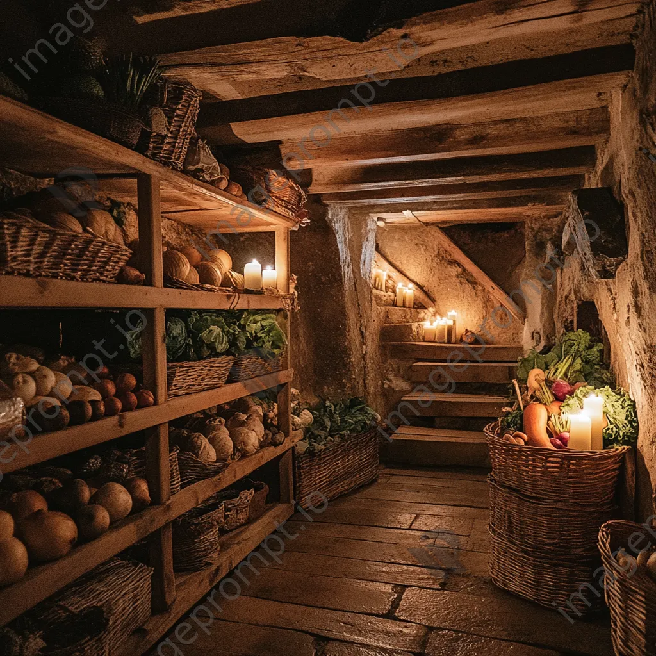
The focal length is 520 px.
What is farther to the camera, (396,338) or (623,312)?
(396,338)

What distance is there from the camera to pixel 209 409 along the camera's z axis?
11.3 feet

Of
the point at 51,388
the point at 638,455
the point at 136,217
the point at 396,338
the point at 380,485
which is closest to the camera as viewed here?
the point at 51,388

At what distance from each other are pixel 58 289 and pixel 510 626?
2435 millimetres

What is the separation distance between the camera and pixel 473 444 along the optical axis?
498 centimetres

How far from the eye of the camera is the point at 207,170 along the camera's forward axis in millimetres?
2641

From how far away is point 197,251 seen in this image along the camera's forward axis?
296cm

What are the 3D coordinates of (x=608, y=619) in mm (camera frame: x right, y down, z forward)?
(1351, 1400, 2516)

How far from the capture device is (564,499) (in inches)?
98.5

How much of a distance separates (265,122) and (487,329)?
4649 mm

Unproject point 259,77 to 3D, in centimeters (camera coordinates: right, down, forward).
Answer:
(-32, -116, 242)

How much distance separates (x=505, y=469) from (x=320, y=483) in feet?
5.52

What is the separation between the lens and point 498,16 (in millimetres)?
1922

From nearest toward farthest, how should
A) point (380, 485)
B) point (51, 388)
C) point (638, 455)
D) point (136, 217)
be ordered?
1. point (51, 388)
2. point (638, 455)
3. point (136, 217)
4. point (380, 485)

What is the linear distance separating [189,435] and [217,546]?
61 cm

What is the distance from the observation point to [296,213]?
3.61 metres

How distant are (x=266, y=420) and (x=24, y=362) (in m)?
1.86

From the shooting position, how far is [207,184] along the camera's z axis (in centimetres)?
268

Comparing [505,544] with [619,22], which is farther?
[505,544]

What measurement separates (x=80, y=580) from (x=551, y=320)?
501 cm

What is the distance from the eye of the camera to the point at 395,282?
263 inches

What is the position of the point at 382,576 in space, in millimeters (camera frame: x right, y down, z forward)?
(307, 1395, 2934)

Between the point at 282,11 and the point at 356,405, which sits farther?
the point at 356,405
